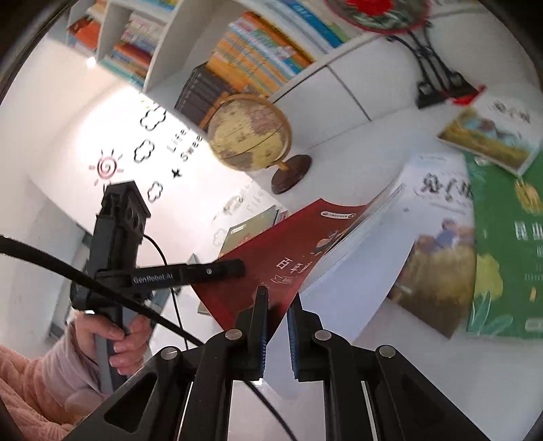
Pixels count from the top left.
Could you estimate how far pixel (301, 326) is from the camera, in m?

0.089 m

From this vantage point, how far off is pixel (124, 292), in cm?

13.7 cm

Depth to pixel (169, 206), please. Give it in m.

1.597 m

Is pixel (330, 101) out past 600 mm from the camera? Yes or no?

no

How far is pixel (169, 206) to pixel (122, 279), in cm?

167.8 cm

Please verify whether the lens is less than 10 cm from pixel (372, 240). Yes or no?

no

